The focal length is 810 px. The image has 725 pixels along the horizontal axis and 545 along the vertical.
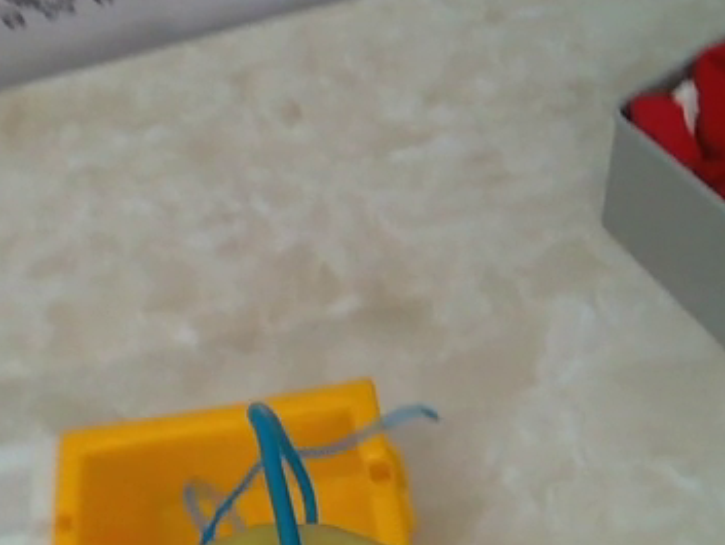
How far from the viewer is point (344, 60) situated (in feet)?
1.57

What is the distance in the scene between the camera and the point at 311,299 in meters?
0.40

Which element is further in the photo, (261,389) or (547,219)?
(547,219)

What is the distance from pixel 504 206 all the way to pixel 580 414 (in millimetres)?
112

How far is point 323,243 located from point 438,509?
14.5cm

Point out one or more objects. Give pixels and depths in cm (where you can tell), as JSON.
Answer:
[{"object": "orange bin", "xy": [87, 476], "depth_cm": 28.8}, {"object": "blue strand", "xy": [278, 476]}]

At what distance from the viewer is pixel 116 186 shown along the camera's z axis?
457 millimetres

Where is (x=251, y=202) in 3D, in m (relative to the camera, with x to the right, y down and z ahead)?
(-0.061, -0.038, 0.436)

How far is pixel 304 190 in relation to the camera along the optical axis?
0.43 metres

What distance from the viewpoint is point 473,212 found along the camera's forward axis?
0.41 m

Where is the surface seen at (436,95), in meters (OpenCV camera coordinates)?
(0.040, -0.098, 0.454)

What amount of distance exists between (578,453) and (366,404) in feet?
0.35

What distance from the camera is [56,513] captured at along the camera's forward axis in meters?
0.28

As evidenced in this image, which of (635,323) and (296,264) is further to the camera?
(296,264)

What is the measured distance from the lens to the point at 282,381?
1.245 ft

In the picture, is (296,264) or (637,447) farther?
(296,264)

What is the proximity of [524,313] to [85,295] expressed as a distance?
226 mm

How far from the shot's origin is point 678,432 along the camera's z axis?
0.34 m
